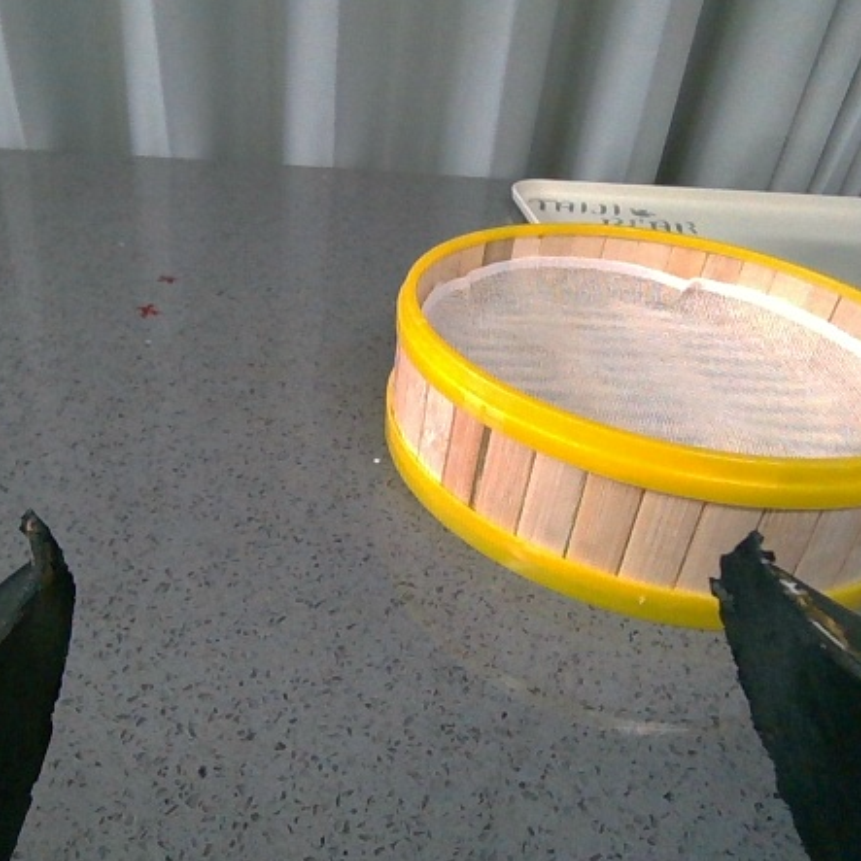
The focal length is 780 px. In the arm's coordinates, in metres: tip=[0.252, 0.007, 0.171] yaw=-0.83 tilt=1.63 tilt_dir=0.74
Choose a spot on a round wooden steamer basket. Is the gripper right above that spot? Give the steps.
Round wooden steamer basket: at (617, 517)
Going straight down, the gripper lands: below the image
Error right in the image ≈ 0.090 m
Error up in the image ≈ 0.125 m
Image right, in the arm's axes = (cos(yaw), sin(yaw)) = (cos(-0.83), sin(-0.83)) = (0.675, -0.738)
Image up, in the arm's axes = (-sin(yaw), cos(yaw)) = (0.738, 0.675)
Move = error right * image right + error up * image up = 0.090 * (0.675, -0.738) + 0.125 * (0.738, 0.675) = (0.153, 0.018) m
Target = tip + move = (0.252, 0.007) + (0.153, 0.018) = (0.405, 0.025) m
Distance to move = sqrt(0.153^2 + 0.018^2) = 0.154 m
Lined up (within 0.02 m)? 0.154 >= 0.02, so no
